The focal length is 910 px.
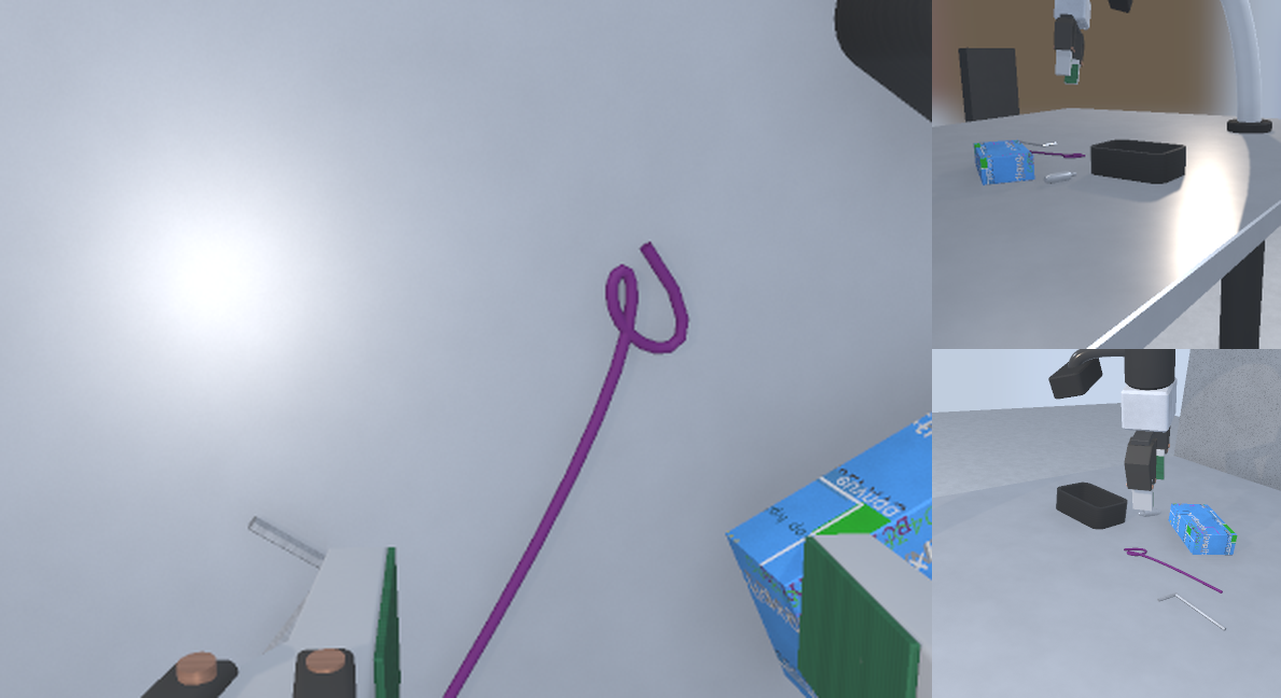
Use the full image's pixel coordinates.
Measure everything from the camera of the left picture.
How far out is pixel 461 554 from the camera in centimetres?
27.6

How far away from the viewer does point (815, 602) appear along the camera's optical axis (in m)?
0.14

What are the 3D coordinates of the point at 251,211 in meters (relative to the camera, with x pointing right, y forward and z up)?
(-0.055, 0.232, 0.035)

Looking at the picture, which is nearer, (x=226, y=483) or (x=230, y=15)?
(x=230, y=15)

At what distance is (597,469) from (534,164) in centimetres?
9.6

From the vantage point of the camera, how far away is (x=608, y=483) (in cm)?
28.2

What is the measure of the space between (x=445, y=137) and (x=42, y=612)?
0.17 meters

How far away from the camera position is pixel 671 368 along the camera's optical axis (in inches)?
10.89

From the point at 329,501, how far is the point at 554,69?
0.14m

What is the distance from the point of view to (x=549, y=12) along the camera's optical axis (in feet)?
0.78

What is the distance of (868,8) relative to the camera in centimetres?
24.5

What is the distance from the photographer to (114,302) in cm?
22.9

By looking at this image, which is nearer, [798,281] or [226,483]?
[226,483]

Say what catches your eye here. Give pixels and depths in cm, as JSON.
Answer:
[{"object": "box", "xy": [879, 498], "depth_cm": 28.2}]

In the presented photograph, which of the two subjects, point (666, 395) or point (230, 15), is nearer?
point (230, 15)

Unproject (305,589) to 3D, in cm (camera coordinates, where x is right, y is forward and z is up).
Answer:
(-4.7, 26.6, -7.1)

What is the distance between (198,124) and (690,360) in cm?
15.7

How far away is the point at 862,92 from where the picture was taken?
0.877 feet
